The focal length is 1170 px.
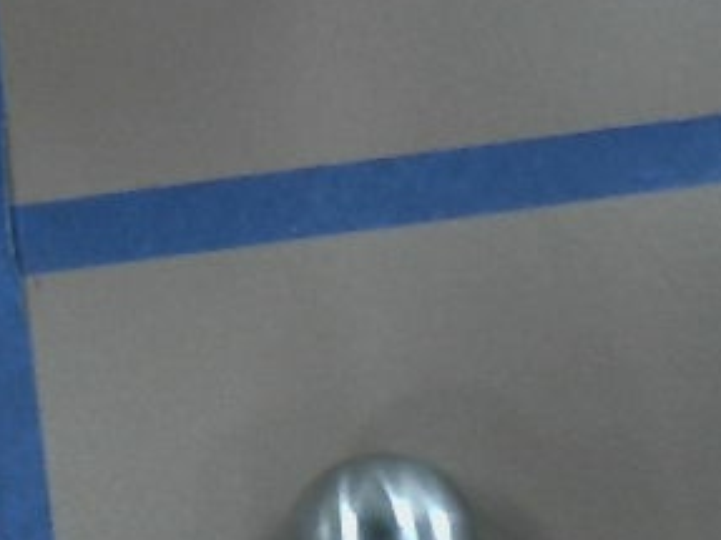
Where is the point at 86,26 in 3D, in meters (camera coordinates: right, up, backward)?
(-0.038, 0.034, -0.169)

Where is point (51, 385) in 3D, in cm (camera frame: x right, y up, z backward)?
(-4.2, -1.6, -16.3)

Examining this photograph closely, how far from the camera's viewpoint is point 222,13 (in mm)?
168

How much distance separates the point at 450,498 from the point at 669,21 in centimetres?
7.5

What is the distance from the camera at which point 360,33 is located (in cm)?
16.7

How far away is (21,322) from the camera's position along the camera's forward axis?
0.540ft

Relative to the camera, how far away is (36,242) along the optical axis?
16.6cm

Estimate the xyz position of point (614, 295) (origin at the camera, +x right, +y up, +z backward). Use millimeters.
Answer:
(35, -3, -161)

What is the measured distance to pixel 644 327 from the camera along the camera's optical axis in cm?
16.0

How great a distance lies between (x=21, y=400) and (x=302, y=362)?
3.9cm

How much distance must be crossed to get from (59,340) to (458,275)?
56 millimetres

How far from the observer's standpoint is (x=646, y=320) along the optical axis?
16.0 centimetres

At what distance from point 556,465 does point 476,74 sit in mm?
56

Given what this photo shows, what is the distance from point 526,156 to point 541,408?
35 millimetres

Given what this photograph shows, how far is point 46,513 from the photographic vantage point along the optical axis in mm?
161

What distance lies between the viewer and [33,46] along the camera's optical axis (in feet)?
0.555

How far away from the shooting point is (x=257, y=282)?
0.164m

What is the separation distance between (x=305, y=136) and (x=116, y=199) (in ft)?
0.090
